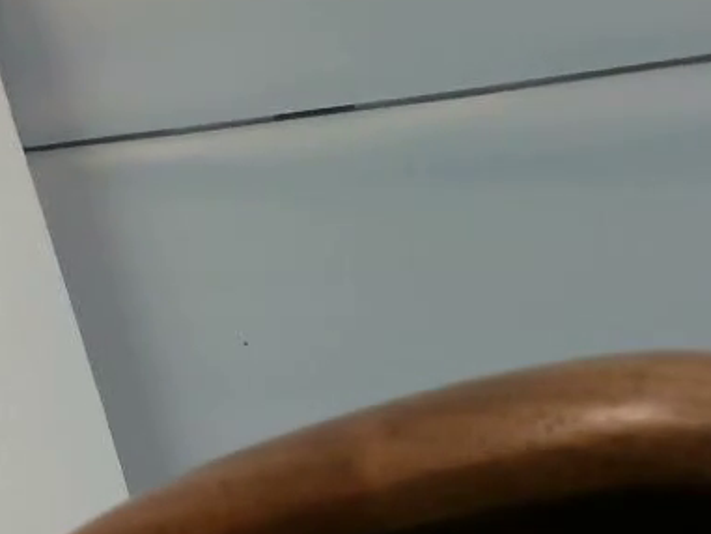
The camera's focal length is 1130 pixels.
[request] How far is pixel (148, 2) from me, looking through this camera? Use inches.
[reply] 21.7 in
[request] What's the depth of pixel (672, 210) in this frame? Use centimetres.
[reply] 50.7 cm
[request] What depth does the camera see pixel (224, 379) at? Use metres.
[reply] 0.616 m
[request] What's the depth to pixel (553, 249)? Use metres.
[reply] 0.530 m
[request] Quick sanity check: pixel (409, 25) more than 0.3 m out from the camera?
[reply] yes
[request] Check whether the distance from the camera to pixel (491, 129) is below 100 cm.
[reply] yes
